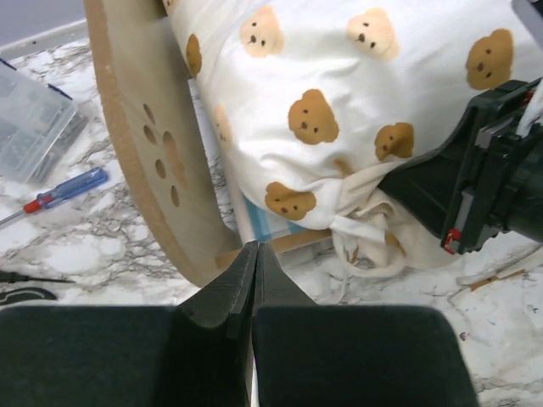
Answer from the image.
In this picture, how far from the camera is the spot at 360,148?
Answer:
259 mm
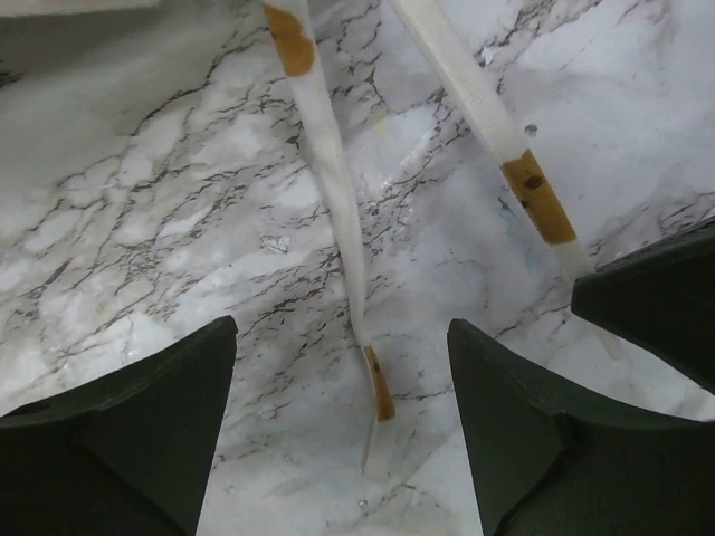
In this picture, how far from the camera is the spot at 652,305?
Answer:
124 mm
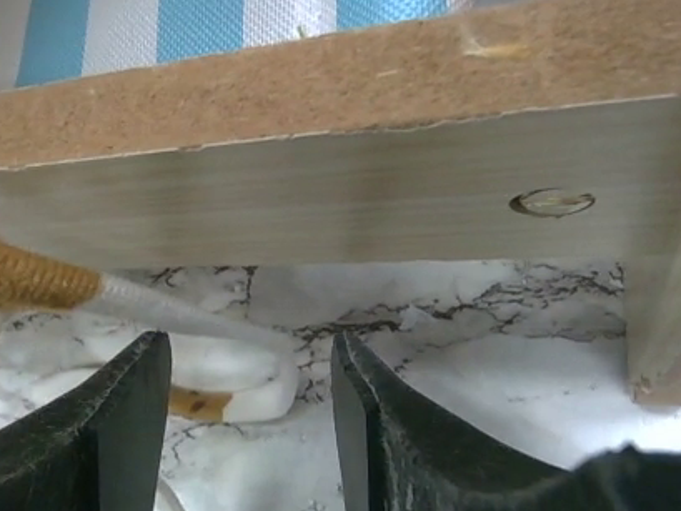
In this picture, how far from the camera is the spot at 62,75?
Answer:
132 mm
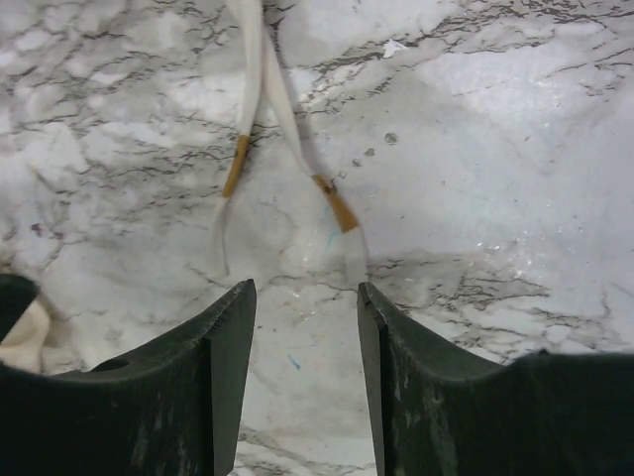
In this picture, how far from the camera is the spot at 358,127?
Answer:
179 mm
